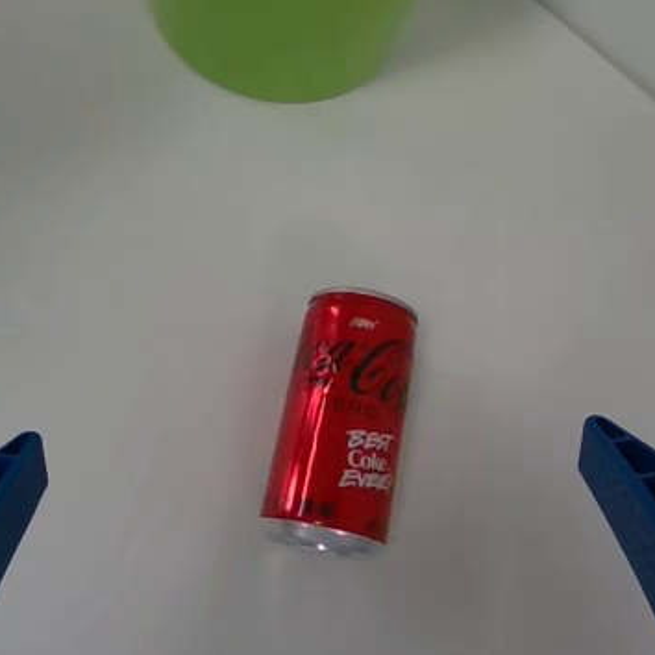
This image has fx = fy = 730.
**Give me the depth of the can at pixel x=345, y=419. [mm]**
Somewhere near 289mm.

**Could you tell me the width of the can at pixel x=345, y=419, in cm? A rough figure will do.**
About 5cm, judging by the image.

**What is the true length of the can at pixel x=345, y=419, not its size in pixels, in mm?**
I'd say 102mm.

